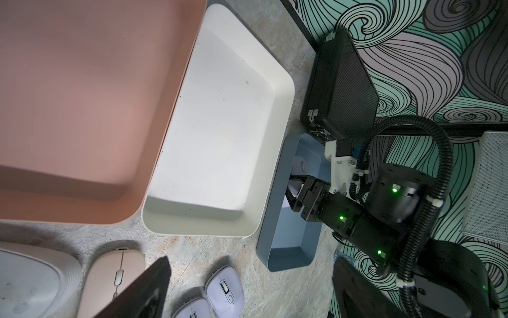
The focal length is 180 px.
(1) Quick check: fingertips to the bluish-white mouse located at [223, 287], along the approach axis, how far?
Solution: 11.1 cm
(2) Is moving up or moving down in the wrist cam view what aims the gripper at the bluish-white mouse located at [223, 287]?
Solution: Down
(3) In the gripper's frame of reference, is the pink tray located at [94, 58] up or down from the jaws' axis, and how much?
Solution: Up by 9.4 cm
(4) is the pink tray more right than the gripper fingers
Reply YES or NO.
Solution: NO
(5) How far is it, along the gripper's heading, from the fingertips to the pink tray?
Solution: 14.1 cm
